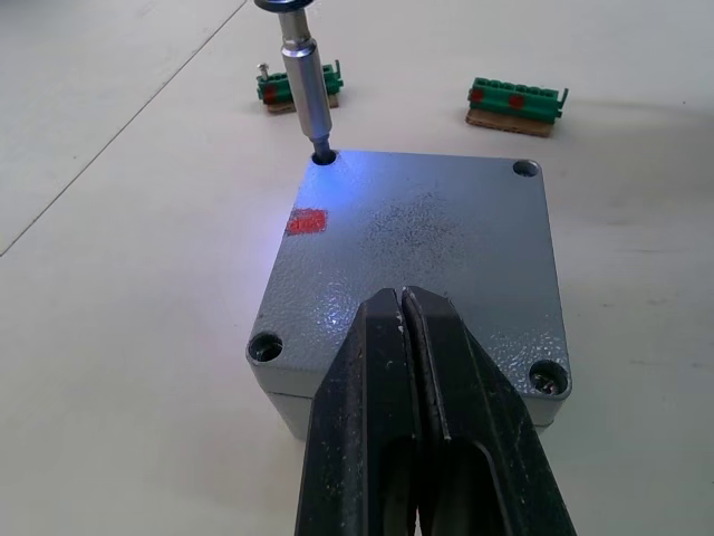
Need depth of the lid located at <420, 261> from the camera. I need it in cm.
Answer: 11.5cm
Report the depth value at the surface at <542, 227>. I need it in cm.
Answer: 12.3cm
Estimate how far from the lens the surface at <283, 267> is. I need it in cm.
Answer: 11.7cm
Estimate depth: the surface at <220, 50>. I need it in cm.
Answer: 28.8cm
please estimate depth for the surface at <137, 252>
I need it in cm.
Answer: 18.6cm
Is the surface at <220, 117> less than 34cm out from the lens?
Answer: yes
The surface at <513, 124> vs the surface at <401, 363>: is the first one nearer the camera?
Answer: no
